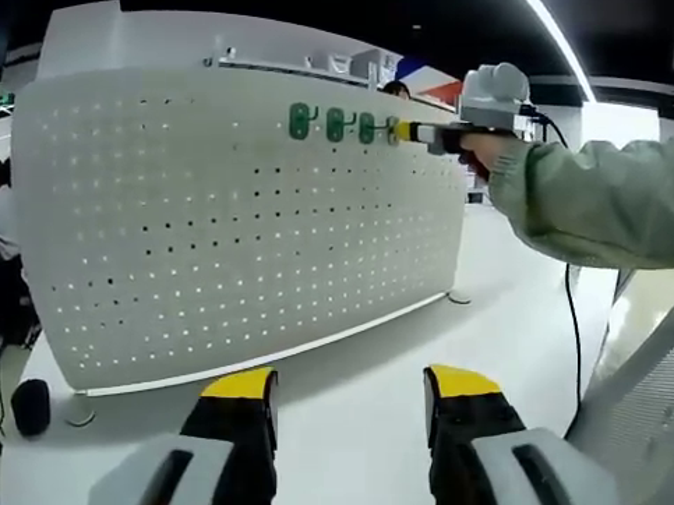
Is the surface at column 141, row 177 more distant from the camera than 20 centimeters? Yep
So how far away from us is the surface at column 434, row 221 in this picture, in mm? Roughly 511 millimeters
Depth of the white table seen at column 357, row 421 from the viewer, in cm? Roughly 29.0 centimeters
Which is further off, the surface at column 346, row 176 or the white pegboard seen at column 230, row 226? The surface at column 346, row 176
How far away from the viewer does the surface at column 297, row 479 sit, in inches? Roughly 8.4 inches
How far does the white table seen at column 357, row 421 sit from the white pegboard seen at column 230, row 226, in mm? Roughly 258 millimeters
